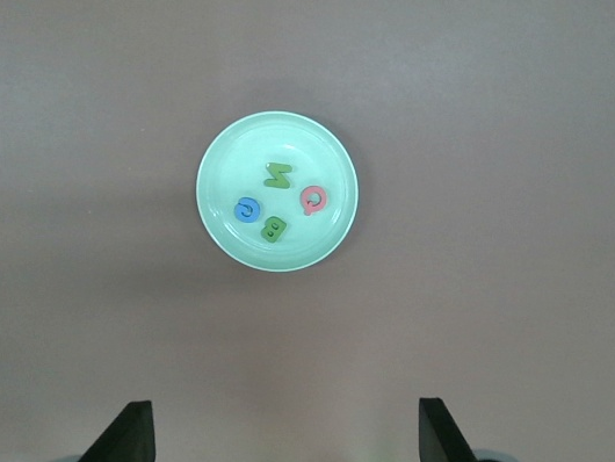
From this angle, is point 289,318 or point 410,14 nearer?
point 410,14

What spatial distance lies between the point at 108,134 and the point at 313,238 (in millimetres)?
290

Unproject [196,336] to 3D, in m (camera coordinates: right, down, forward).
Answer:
(-0.155, 0.147, 0.628)

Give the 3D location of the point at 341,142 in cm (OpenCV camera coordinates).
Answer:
(4.3, -11.0, 56.2)

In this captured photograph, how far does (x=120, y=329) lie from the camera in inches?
24.78

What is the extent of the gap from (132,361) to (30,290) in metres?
0.170

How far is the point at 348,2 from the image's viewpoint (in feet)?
1.722

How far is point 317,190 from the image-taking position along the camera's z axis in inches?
22.46

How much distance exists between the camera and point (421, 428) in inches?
5.53

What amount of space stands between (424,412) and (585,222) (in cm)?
54.7

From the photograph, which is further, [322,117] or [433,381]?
[433,381]

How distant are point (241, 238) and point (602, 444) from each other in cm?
61.3

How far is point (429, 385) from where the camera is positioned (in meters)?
0.635

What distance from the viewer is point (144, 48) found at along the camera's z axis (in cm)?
54.4

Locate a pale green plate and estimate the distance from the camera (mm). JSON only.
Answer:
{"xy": [221, 213], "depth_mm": 579}

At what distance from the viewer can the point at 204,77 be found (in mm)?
550

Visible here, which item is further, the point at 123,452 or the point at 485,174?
the point at 485,174

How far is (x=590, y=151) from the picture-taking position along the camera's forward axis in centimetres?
55.3
